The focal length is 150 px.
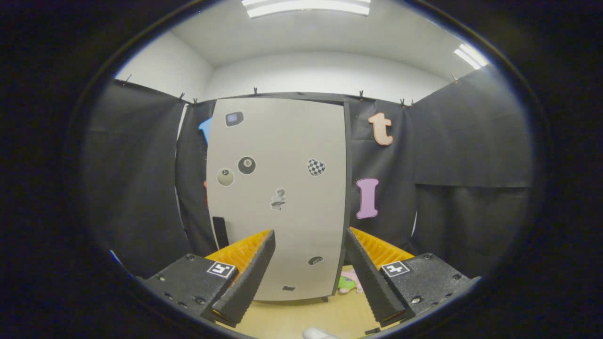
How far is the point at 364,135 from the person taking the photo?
95.0cm

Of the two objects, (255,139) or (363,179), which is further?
(363,179)

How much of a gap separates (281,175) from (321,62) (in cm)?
133.8

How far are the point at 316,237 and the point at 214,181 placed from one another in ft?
1.064

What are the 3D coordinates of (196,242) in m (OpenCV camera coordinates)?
(-0.824, 0.579, 0.834)

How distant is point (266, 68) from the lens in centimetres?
103.2

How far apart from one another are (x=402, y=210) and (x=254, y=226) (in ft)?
3.295

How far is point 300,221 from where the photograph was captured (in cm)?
38.6

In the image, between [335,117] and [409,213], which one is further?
[409,213]

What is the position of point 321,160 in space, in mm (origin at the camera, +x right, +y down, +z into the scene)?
(37, -43, 388)

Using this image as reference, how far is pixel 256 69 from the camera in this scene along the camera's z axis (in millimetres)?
1035

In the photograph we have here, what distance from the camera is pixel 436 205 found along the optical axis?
72.1 cm

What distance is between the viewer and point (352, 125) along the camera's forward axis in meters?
0.960

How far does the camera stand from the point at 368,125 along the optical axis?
3.126ft

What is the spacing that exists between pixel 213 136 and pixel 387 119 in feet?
3.568

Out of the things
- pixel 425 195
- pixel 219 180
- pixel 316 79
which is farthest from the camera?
pixel 316 79

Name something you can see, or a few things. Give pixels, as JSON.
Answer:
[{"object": "shoe", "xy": [318, 334]}, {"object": "floor", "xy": [301, 316]}, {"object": "dark handle", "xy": [220, 231]}]

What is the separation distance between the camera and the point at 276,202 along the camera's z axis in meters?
0.380
